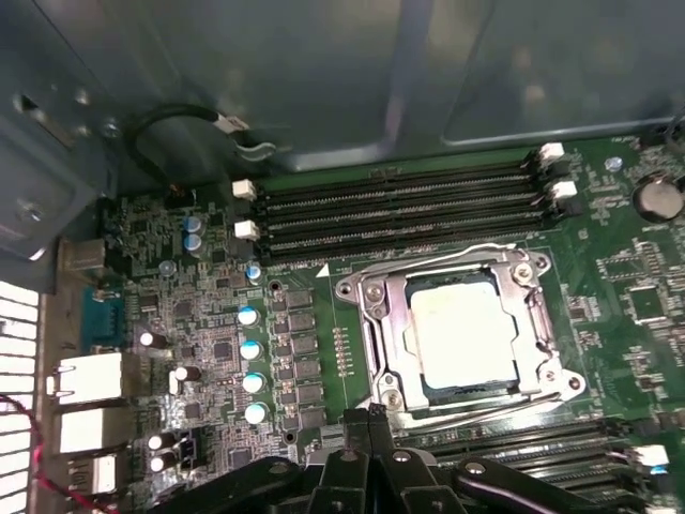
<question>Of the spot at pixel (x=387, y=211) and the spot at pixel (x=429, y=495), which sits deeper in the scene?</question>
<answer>the spot at pixel (x=387, y=211)</answer>
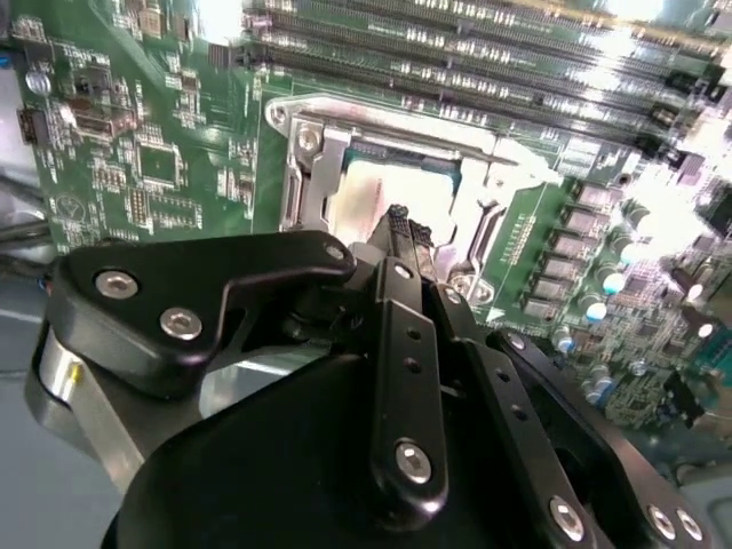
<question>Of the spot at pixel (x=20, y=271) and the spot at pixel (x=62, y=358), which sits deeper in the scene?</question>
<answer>the spot at pixel (x=20, y=271)</answer>
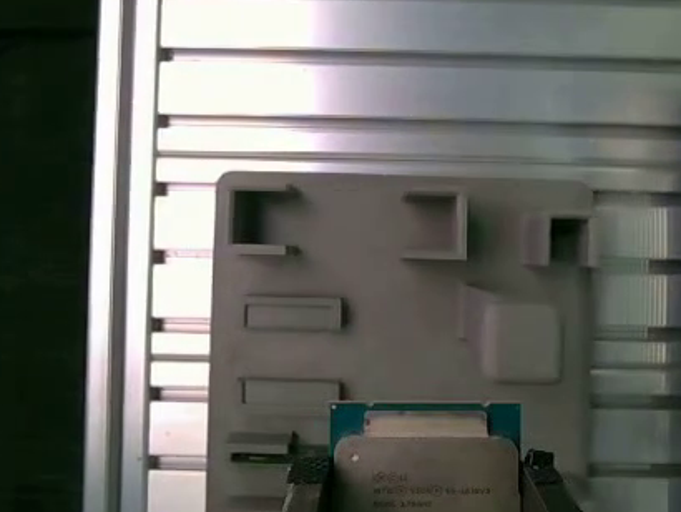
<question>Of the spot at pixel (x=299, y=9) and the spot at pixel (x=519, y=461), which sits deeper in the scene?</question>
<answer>the spot at pixel (x=299, y=9)</answer>
